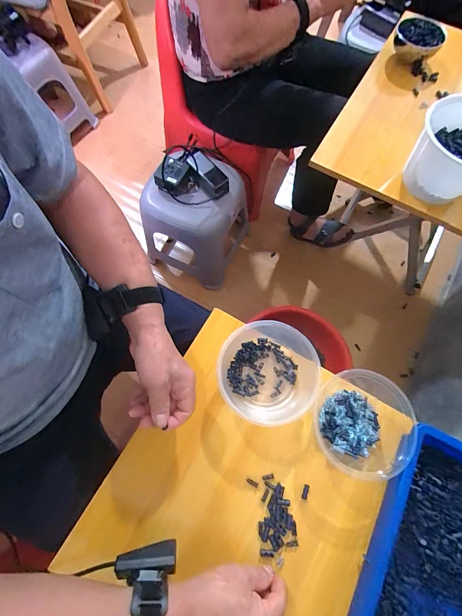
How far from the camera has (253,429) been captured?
1.440 feet

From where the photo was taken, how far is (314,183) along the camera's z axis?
904 millimetres

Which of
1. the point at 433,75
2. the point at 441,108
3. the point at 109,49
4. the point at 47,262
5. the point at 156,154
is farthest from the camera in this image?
the point at 109,49

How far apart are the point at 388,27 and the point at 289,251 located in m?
0.92

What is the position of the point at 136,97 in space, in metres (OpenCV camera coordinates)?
(-0.466, -1.041, 1.457)

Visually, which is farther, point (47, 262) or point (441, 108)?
point (441, 108)

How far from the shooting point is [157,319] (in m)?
0.38

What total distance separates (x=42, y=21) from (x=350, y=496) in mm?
1741

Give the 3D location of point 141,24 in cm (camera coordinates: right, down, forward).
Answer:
(-50.4, -160.1, 166.1)

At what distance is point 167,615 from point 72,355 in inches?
11.51

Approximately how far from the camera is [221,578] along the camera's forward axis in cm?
33.0

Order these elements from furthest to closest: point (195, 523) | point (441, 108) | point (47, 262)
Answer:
point (441, 108) → point (195, 523) → point (47, 262)

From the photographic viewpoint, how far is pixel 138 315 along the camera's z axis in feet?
1.20

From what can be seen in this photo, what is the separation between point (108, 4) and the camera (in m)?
1.31

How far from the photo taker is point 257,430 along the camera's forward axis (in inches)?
17.26

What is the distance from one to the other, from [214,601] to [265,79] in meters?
1.02

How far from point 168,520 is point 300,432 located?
221 millimetres

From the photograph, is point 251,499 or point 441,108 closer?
point 251,499

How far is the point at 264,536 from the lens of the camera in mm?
396

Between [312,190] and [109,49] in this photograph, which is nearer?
[312,190]

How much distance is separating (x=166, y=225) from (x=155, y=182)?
0.392 feet

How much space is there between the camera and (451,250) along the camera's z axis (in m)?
1.11

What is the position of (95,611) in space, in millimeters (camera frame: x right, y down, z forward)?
(-127, 284, 275)
